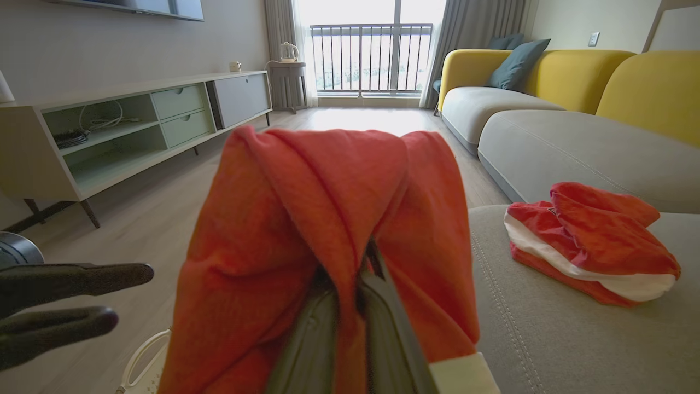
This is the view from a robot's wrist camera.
<question>Along the viewing direction, how far away is the point at (120, 23) (feet)? Roughly is fine. Just the number.</question>
<answer>5</answer>
<question>Where along the depth axis is the point at (381, 119), counting from the camera (feet)? Roughly is fine. Just the number.</question>
<answer>10</answer>
<question>Along the viewing direction, how far away is the point at (159, 197) (feet)? Roughly is fine. Just the number.</question>
<answer>5</answer>
<question>i need the depth for the point at (492, 61)
[feet] Roughly is fine. Just the number.</question>
<answer>8</answer>
